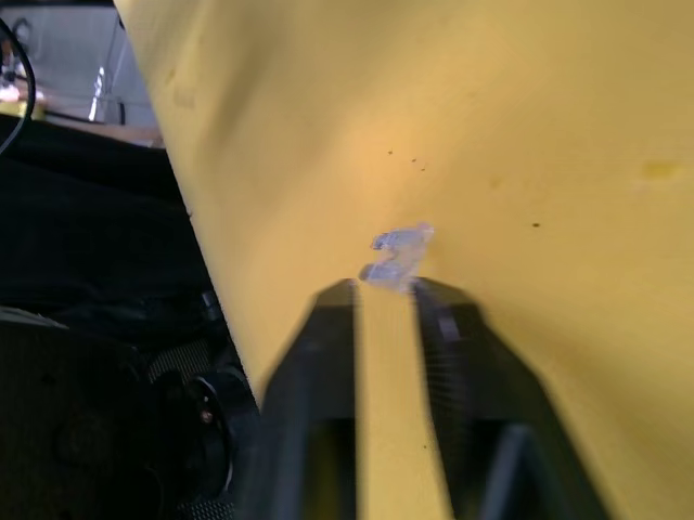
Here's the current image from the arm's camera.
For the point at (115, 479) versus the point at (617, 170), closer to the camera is the point at (617, 170).
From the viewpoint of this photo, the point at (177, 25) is 23.2 cm away.
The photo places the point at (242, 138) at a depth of 17.9 cm.
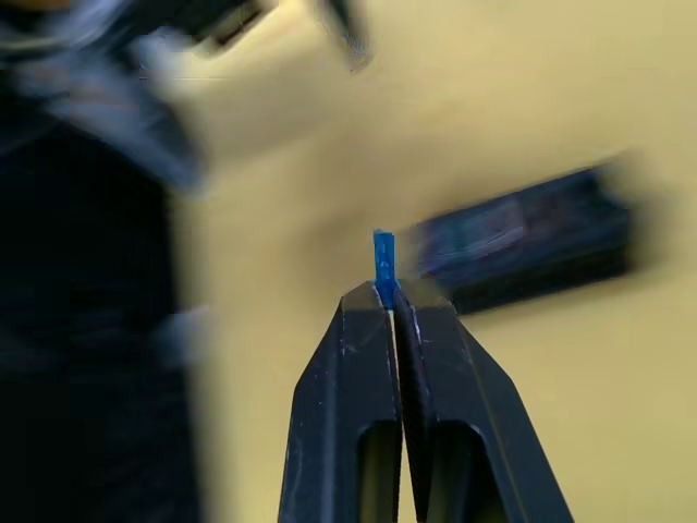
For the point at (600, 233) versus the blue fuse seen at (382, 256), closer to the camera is the blue fuse seen at (382, 256).
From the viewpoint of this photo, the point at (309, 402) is 6.2 cm away.
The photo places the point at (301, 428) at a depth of 5.9 cm.
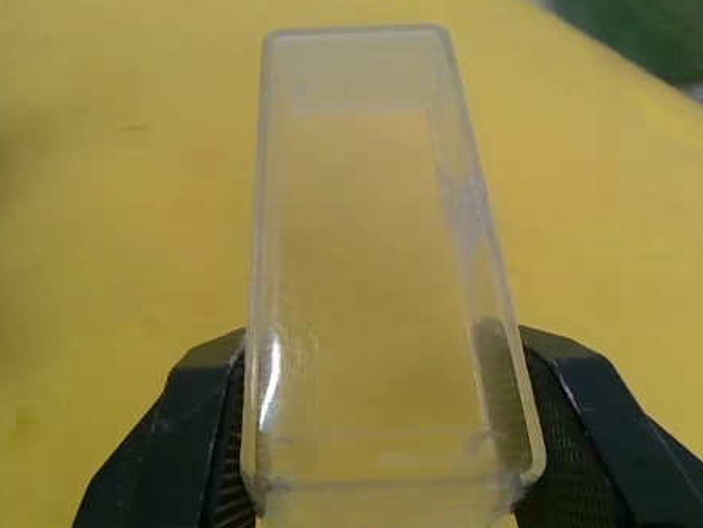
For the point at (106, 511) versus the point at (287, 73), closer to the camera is the point at (106, 511).
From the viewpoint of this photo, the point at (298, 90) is 11.8 cm away.
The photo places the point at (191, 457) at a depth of 6.3 cm.
